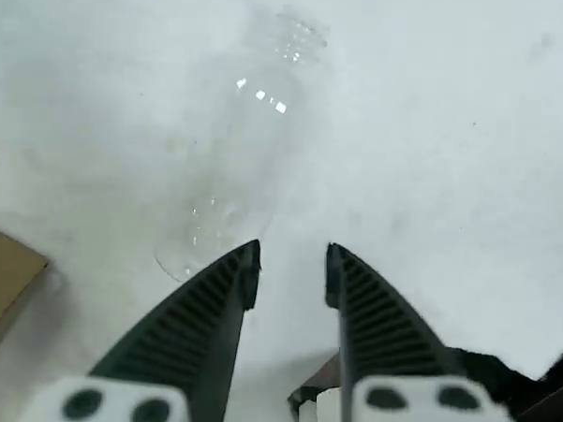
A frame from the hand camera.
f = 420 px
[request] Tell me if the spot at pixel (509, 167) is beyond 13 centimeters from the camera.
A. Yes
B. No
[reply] A
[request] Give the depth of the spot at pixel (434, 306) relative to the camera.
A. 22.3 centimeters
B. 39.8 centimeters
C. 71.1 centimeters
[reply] A
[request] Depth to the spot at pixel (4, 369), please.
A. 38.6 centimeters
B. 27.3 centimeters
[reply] B
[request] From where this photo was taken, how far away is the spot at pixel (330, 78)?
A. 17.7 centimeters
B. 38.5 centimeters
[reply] A
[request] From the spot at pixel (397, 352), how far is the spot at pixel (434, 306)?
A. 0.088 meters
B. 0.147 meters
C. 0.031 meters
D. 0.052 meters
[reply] B
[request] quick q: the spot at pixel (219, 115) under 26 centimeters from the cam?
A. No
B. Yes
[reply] B
